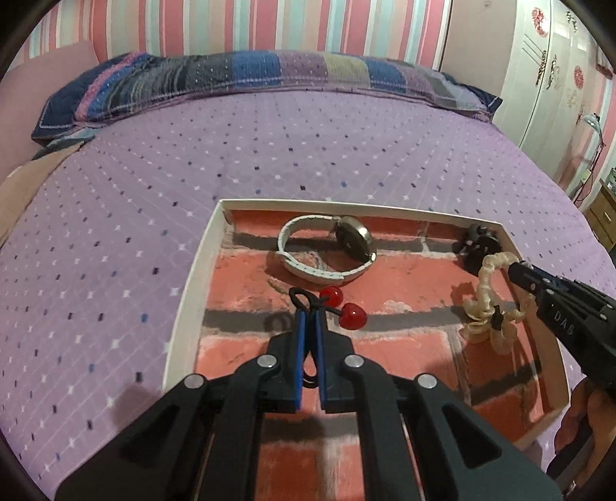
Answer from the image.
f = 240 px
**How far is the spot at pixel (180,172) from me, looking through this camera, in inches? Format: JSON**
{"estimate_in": 11.8}

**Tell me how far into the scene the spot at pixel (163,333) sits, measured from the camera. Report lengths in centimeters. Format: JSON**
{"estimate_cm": 15.3}

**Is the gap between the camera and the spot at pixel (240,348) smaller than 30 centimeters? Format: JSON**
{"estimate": true}

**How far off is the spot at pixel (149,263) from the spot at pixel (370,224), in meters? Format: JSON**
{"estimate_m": 0.225}

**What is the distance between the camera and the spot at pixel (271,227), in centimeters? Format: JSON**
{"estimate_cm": 22.7}

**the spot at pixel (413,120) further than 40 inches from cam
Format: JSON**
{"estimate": false}

